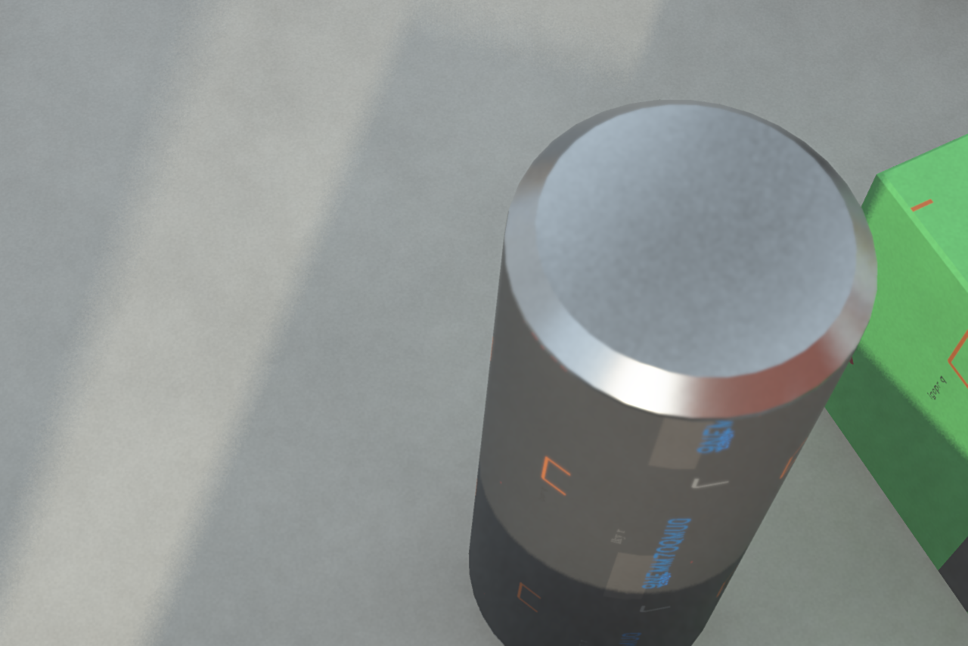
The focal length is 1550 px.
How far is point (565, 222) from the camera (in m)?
0.216
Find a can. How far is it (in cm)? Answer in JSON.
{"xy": [656, 367], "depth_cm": 20.6}
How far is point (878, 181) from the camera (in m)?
0.296
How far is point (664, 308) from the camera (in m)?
0.210
